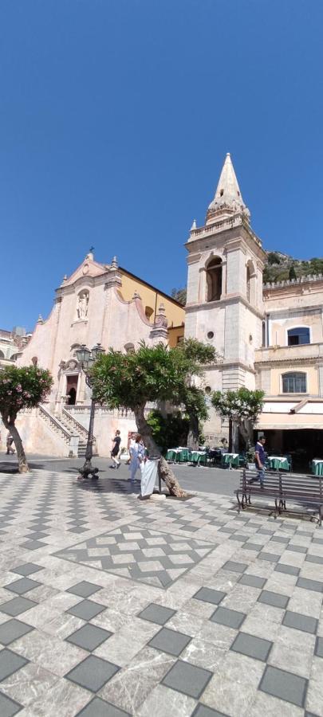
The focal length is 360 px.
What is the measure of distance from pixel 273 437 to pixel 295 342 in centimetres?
773

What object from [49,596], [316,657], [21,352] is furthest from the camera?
[21,352]

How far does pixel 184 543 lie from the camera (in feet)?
18.5

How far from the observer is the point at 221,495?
10352 mm

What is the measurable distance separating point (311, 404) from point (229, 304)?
9.32 metres

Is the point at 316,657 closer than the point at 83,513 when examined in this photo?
Yes

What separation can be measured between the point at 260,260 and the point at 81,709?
30334 mm

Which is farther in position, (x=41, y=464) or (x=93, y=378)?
(x=41, y=464)

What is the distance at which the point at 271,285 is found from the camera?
29.6 metres

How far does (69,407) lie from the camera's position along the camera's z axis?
26938 millimetres

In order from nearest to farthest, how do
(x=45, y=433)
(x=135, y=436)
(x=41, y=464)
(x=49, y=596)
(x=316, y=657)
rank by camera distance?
(x=316, y=657) < (x=49, y=596) < (x=135, y=436) < (x=41, y=464) < (x=45, y=433)

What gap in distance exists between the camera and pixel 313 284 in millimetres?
27328

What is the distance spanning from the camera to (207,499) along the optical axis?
31.6ft

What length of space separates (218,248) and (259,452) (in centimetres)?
2019

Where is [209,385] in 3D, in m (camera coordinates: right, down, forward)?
(3.30, 1.90, 24.53)

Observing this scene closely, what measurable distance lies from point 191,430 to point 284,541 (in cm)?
1486

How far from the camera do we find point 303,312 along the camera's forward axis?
27.2 m

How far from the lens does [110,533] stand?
6.05 meters

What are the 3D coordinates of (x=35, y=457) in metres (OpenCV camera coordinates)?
(-7.35, 5.79, 20.75)

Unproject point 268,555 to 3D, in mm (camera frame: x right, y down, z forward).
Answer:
(1593, 2943, 5301)

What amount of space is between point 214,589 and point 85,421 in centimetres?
2174

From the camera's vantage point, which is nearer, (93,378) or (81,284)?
(93,378)

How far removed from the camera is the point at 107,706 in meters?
2.36
